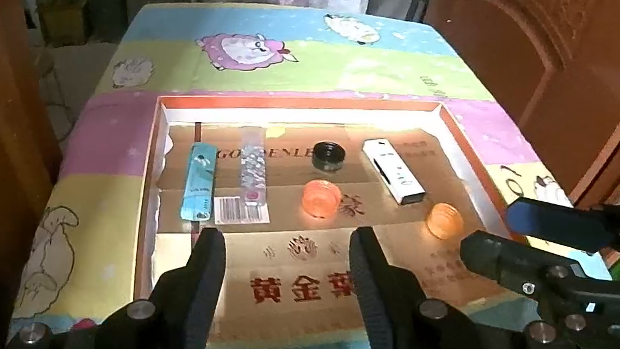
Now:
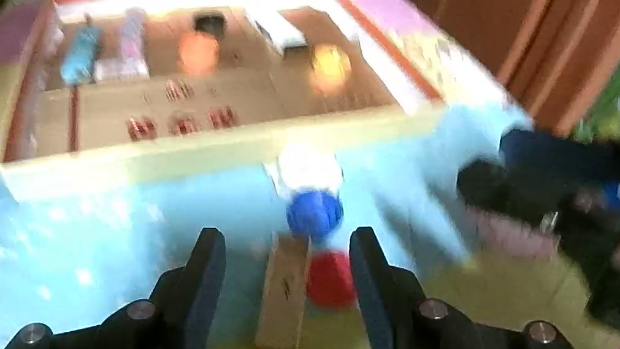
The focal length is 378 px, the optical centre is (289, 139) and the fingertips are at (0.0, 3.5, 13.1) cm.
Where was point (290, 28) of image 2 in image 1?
[407, 171]
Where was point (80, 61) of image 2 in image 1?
[199, 196]
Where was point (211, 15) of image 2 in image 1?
[329, 141]
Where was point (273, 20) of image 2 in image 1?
[390, 159]
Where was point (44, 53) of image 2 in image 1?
[155, 171]
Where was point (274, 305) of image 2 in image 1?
out of view
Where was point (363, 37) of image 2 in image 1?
[472, 178]
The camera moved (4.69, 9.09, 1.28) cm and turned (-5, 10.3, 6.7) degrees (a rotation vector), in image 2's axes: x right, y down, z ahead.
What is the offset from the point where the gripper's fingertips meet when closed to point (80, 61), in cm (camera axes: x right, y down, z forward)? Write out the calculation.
Same point in image 1: (199, 196)
Lens distortion: too large to triangulate
Depth by eye: about 25.0 cm
Right of the camera: about -15.9 cm
Down from the camera: about -5.9 cm
Offset = (right, down, depth) - fingertips = (-15.9, -5.9, 25.0) - (0.0, 3.5, 13.1) = (-15.9, -9.4, 11.9) cm
If I closed now, would that point be between the fingertips? no
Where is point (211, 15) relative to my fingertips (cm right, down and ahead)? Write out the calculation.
Same point in image 1: (329, 141)
Lens distortion: too large to triangulate
Depth by eye: about 33.1 cm
Right of the camera: about -7.3 cm
Down from the camera: about -11.6 cm
Offset = (right, down, depth) - fingertips = (-7.3, -11.6, 33.1) - (0.0, 3.5, 13.1) = (-7.3, -15.1, 20.0) cm
If I closed now, would that point be between the fingertips? no
